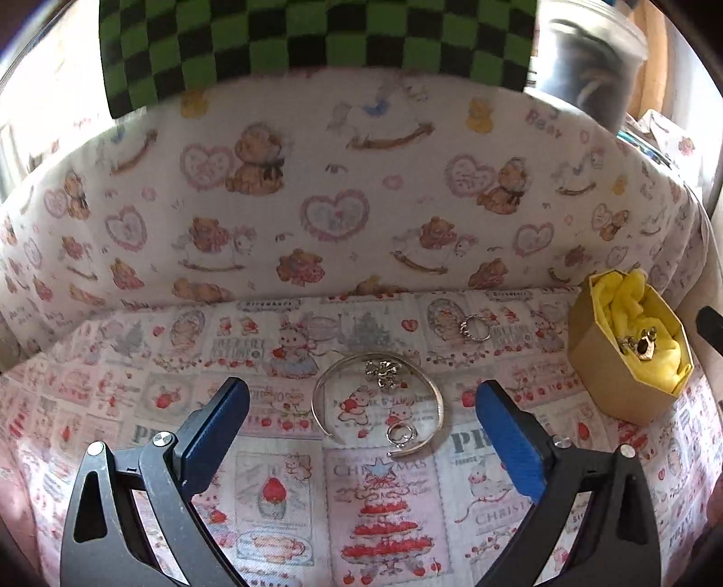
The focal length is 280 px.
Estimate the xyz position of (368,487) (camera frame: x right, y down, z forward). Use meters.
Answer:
(0.004, 0.086, 0.107)

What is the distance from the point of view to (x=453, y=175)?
0.128 metres

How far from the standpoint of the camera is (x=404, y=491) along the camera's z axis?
106mm

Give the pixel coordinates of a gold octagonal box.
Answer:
[601,384]

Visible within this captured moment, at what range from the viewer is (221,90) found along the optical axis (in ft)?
0.269

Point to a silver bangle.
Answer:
[434, 389]

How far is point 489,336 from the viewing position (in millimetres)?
167

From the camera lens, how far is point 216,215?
0.423 ft

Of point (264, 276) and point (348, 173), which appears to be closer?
point (348, 173)

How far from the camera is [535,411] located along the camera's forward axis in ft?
0.423

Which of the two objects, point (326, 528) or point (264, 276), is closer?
point (326, 528)

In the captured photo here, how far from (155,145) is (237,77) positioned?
0.053m

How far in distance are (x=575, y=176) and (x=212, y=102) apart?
0.205m

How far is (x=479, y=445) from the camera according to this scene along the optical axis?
0.393 feet

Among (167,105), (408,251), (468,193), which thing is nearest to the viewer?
(167,105)

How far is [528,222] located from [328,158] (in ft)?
0.425

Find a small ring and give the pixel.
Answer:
[400, 435]

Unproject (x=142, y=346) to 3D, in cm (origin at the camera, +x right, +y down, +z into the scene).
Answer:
(-15.3, 3.2, 14.9)

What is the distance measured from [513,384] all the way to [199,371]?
186 mm

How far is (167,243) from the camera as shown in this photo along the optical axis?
0.442 feet

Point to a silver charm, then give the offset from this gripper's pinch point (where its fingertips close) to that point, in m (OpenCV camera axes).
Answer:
[383,371], offset (0.013, 0.004, 0.020)
